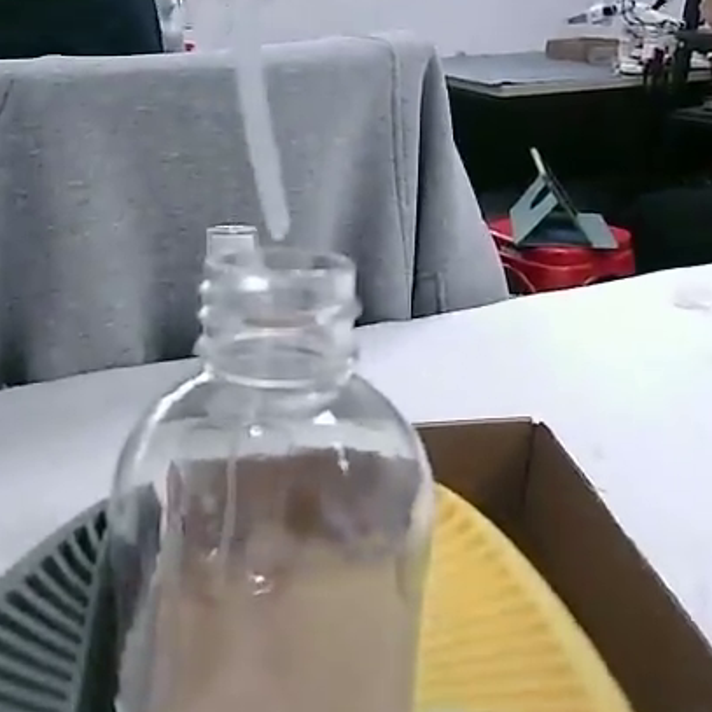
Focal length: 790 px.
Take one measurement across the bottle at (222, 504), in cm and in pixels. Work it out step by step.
Real size ≈ 4.3 cm
Edges: (109, 504), (431, 504)
Size in the image = 431 - 109 = 322 px
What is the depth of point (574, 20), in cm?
228.4
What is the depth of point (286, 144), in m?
0.480
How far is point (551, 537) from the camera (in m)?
0.314
